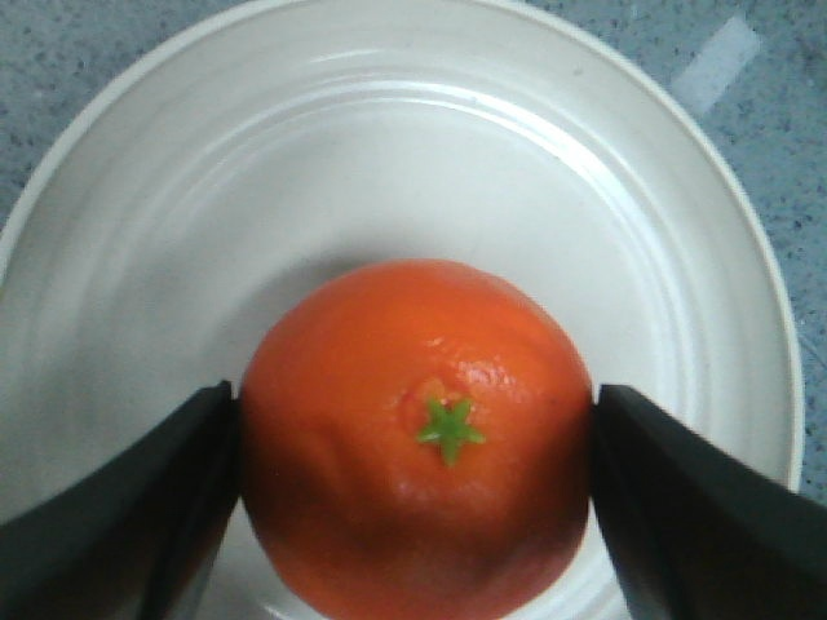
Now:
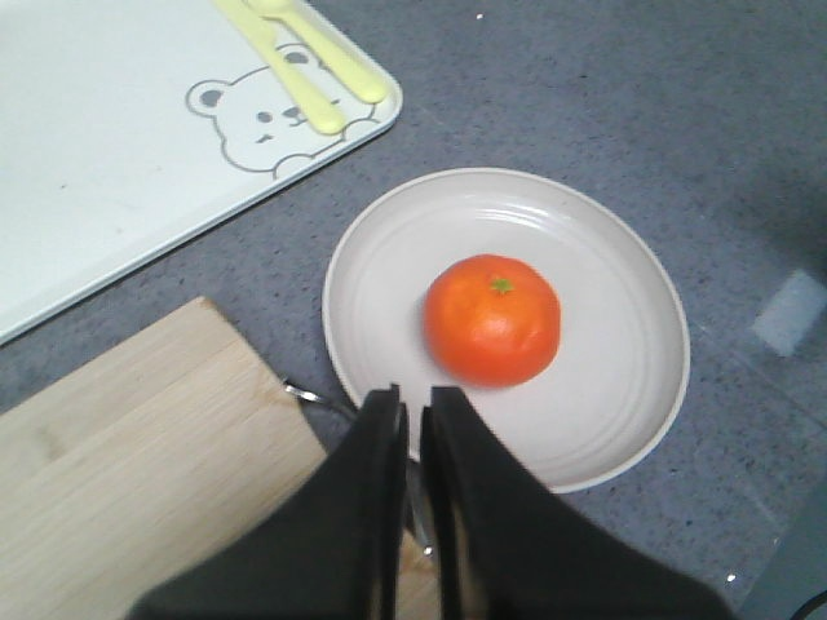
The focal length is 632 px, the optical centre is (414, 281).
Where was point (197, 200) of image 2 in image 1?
out of view
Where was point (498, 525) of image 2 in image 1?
on the gripper
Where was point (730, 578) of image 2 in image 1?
out of view
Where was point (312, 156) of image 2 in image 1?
out of view
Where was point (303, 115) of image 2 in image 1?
out of view
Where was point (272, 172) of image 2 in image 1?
out of view
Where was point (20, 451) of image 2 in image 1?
out of view
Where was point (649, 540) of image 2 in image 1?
out of view
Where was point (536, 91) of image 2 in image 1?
out of view
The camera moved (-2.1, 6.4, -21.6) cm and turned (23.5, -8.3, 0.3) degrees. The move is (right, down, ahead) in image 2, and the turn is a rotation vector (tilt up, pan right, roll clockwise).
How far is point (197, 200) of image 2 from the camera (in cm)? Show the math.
Same point in image 1: out of view, so can't triangulate
Depth ~ 38.5 cm
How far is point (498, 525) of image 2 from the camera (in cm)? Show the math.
Same point in image 1: it moves with the camera, so can't triangulate
Depth ~ 7.3 cm
